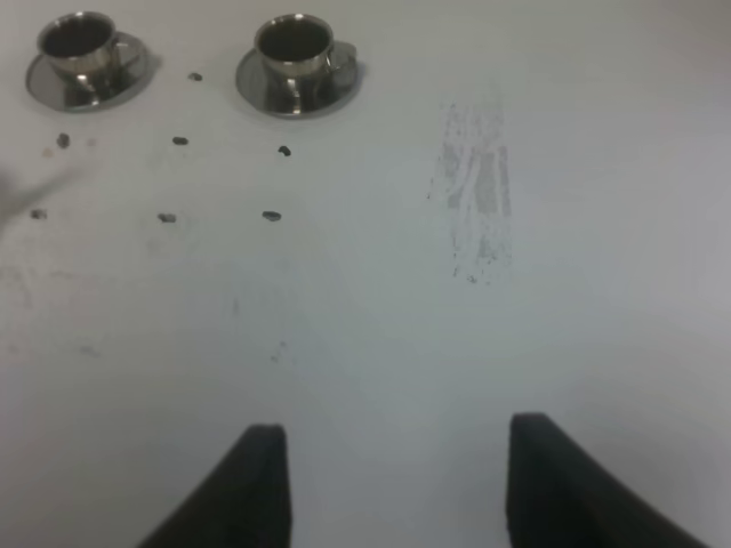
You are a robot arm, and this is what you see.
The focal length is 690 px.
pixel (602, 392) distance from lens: 37.8 cm
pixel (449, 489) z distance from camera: 35.0 cm
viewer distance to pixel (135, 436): 37.5 cm
